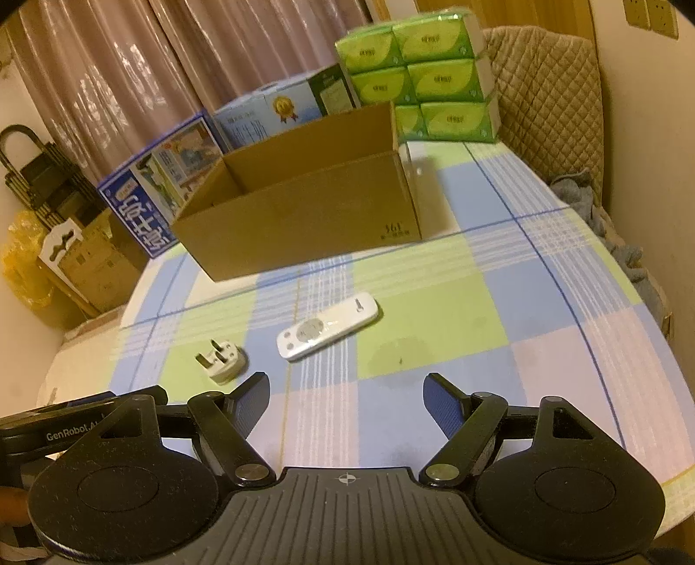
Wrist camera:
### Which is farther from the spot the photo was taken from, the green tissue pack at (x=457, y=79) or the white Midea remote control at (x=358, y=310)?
green tissue pack

